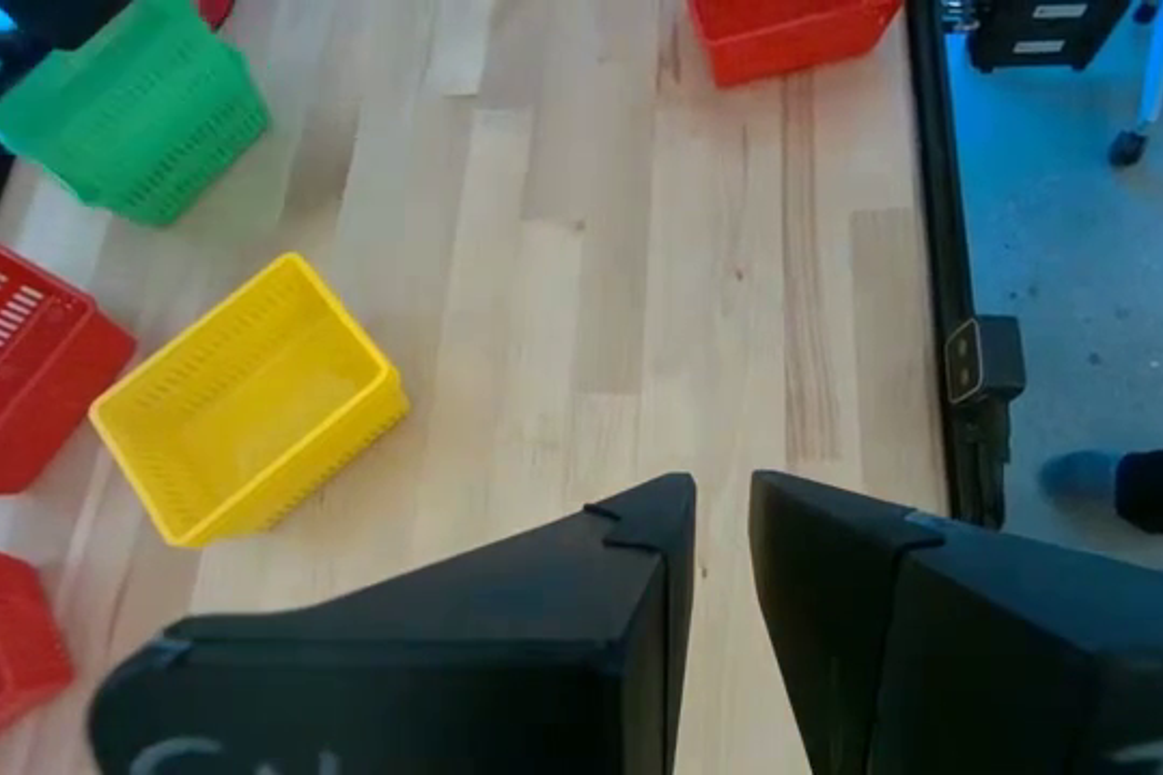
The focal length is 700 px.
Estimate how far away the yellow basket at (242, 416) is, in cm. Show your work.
True size ~ 12.3 cm
Edge pixels: (185, 333), (310, 492)
Size in pixels = sqrt((310 - 185)**2 + (492 - 333)**2) = 202 px
Depth = focal length * true size / size in pixels = 700 * 12.3 / 202 = 42.6 cm
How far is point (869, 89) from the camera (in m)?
0.53
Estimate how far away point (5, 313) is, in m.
0.50
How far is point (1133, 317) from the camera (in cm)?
133.5
